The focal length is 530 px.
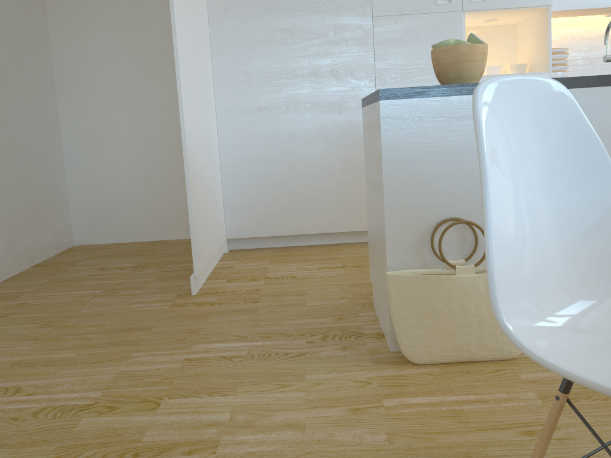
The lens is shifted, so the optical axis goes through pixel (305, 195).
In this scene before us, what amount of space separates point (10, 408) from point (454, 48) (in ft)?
6.27

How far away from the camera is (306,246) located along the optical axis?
3.78m

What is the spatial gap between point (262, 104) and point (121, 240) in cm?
174

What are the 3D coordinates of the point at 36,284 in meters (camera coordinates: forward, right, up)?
(3.19, -1.62, -0.54)

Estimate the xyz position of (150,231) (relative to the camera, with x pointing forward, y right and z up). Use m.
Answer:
(4.33, -1.28, -0.30)

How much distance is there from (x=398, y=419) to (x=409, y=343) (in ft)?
1.13

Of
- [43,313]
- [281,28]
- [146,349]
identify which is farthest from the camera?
[281,28]

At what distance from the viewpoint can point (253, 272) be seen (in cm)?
315

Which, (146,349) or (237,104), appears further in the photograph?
(237,104)

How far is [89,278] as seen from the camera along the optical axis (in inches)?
128

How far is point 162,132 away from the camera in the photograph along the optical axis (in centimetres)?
423

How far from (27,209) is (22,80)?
0.91 meters

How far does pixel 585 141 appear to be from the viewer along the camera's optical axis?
1010 millimetres

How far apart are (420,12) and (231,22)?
1.27 meters

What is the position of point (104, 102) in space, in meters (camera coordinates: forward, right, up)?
(4.21, -1.60, 0.74)

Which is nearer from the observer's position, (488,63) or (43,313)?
(43,313)

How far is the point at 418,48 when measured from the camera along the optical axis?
3557 mm

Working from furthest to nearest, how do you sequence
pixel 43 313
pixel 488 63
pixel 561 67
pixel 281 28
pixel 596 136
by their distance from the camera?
pixel 488 63 > pixel 561 67 > pixel 281 28 > pixel 43 313 > pixel 596 136

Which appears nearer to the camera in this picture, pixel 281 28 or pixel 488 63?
pixel 281 28

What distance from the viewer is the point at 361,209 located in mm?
3691

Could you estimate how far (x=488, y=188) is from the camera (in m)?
0.85

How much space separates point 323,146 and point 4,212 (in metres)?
2.12

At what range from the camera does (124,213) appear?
432cm
